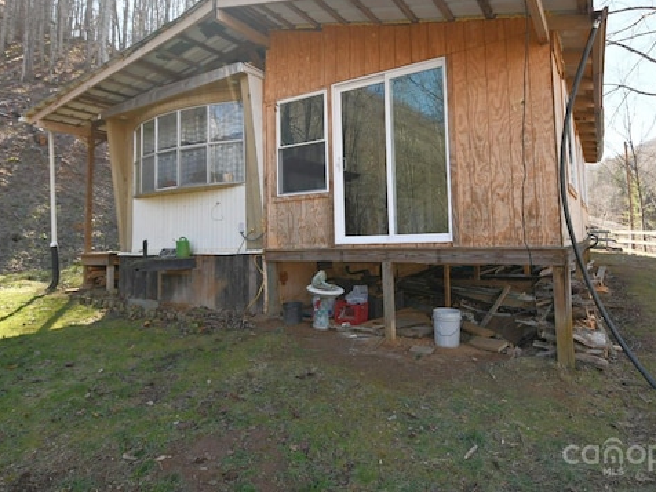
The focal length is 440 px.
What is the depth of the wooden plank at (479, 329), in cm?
471.5
